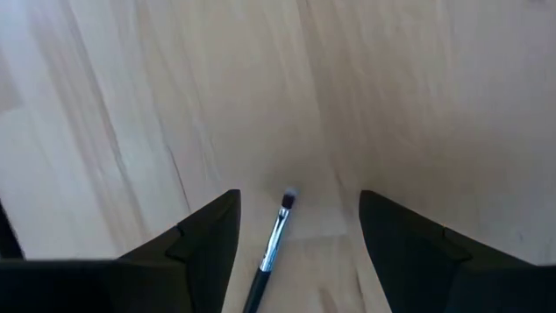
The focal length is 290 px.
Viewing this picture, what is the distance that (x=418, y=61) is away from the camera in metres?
0.093

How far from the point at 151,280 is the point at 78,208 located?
0.430 ft

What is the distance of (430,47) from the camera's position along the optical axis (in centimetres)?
9.2

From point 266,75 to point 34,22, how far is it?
11.0cm

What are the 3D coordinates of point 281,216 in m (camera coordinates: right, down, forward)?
(0.001, 0.025, 0.117)

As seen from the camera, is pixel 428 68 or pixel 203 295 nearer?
pixel 203 295

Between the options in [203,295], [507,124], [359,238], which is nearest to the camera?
[203,295]

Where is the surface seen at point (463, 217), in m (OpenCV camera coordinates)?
(0.066, 0.022, 0.101)

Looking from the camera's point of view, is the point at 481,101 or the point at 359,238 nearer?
the point at 481,101

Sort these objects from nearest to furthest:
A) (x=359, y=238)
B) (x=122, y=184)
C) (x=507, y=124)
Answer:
(x=507, y=124)
(x=359, y=238)
(x=122, y=184)

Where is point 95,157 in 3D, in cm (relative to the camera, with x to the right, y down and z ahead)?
(-8.7, 0.0, 13.5)

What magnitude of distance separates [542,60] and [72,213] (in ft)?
0.675

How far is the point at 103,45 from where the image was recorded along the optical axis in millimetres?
120

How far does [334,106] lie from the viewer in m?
0.103

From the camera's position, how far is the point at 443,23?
0.293 ft

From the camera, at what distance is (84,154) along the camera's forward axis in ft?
0.446

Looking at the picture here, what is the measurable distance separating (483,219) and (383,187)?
0.036m

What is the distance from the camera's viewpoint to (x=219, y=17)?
4.16 inches

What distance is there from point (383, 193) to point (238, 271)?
2.87 inches

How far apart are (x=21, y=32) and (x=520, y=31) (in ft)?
0.644

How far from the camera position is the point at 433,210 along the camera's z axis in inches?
4.07

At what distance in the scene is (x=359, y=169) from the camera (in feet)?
0.349

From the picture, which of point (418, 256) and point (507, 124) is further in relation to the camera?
point (507, 124)
